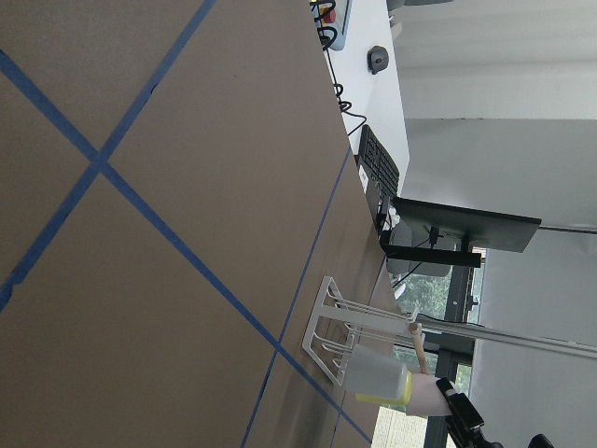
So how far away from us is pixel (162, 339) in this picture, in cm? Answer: Looks like 40.2 cm.
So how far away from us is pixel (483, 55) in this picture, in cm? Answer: Looks like 235.4 cm.
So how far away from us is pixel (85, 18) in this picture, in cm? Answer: Looks like 29.7 cm.
